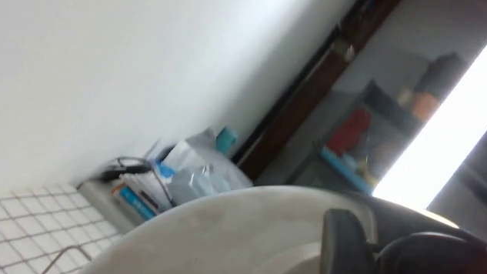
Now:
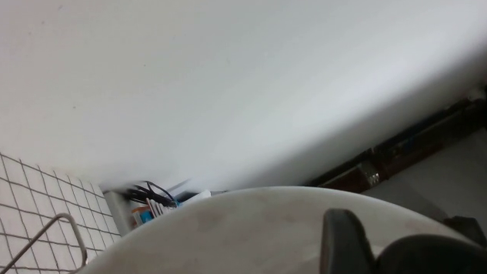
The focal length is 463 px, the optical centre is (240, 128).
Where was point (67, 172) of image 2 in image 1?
[28, 187]
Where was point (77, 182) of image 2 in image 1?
[42, 191]
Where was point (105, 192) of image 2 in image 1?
[78, 186]
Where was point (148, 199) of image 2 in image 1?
[122, 175]
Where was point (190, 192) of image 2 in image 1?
[167, 147]
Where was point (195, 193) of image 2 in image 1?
[172, 146]
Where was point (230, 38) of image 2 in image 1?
[97, 15]
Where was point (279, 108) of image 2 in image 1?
[203, 44]
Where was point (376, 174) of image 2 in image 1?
[349, 51]
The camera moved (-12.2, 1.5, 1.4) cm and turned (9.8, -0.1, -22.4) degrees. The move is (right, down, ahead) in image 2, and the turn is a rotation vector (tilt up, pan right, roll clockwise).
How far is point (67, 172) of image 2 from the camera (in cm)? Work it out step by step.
Match in image 1: (28, 187)
Lens distortion: small
Without the rotation = (28, 187) rotated by (-9.8, 0.1, 22.4) degrees = (2, 179)
Parallax in x = 2 - 67 = -65 px
Pixels from centre = 2 - 240 = -238 px
Depth = (focal length * move right - pixels from centre * move ahead) / parallax = (463 * (-12.2) - (-238) * 1.4) / (-65) = (-5648.6 - (-333.2)) / (-65) = -5315.4 / (-65) = 81.8 cm
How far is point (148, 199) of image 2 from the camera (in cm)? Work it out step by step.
Match in image 1: (122, 175)
Lens distortion: small
Without the rotation = (122, 175) rotated by (-9.8, 0.1, 22.4) degrees = (95, 205)
Parallax in x = 95 - 148 = -53 px
Pixels from centre = 95 - 240 = -145 px
Depth = (focal length * move right - pixels from centre * move ahead) / parallax = (463 * (-12.2) - (-145) * 1.4) / (-53) = (-5648.6 - (-203)) / (-53) = -5445.6 / (-53) = 102.7 cm
